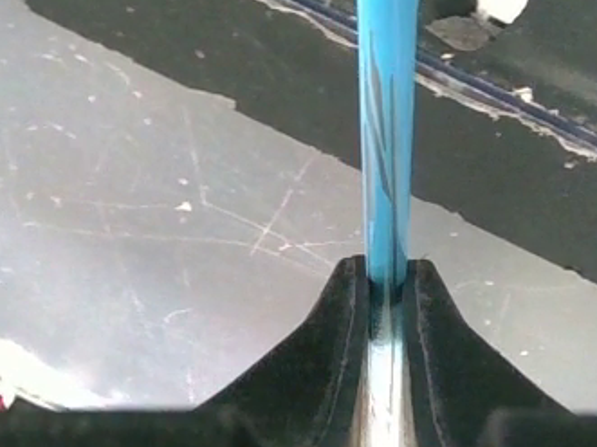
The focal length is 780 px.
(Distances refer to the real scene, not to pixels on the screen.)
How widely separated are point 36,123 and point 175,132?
7.3cm

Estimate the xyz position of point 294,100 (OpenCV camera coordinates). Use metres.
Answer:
(-0.001, -0.040, 0.252)

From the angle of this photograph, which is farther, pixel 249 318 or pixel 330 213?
pixel 249 318

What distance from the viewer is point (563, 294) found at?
267mm

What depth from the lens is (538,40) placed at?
0.197m

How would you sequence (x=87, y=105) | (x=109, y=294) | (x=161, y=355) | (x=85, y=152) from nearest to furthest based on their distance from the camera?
1. (x=87, y=105)
2. (x=85, y=152)
3. (x=109, y=294)
4. (x=161, y=355)

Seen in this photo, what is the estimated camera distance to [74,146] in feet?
1.105

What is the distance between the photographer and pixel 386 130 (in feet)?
0.364

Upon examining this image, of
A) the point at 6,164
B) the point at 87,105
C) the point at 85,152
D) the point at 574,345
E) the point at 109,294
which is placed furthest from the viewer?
the point at 109,294

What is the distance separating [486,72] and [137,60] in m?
0.124

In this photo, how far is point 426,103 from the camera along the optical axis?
8.93 inches

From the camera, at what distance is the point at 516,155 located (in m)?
0.227

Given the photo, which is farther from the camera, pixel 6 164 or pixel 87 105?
pixel 6 164

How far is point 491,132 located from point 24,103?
197mm

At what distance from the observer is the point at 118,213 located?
1.194 feet

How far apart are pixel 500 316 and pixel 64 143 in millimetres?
193

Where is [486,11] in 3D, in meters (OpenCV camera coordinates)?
(0.049, -0.056, 0.198)

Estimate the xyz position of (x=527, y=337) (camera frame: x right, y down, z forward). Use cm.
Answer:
(8.9, 4.4, 29.7)

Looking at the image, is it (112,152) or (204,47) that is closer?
(204,47)

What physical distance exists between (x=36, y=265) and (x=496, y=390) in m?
0.401

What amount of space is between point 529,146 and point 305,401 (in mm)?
159

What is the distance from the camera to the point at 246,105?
26.5cm

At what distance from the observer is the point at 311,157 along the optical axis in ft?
0.893
